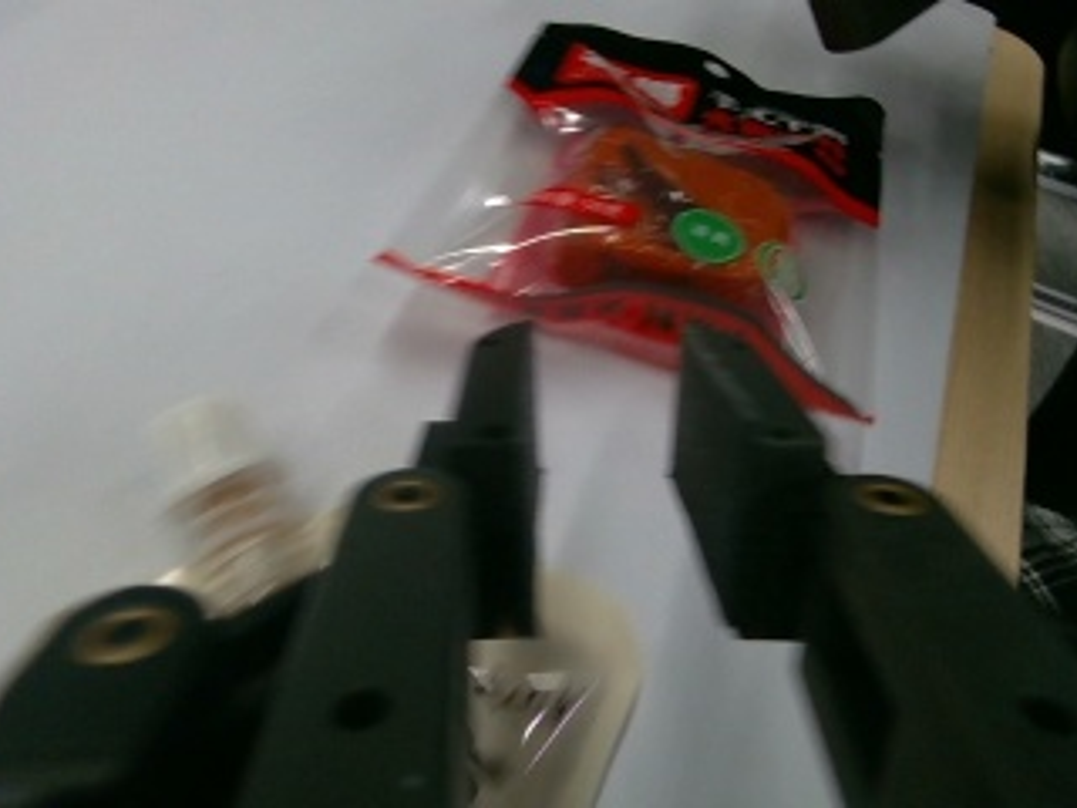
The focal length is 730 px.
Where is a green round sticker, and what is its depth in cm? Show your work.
Location: (705, 230)
Endpoints: (674, 235), (742, 235)
Size in the image = 742 - 674 = 68 px
True size ≈ 1.6 cm
Depth = focal length × true size / size in the image = 730 × 1.6 / 68 = 17.2 cm
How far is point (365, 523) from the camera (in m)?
0.07
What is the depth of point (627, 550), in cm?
15.2
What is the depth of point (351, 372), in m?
0.17
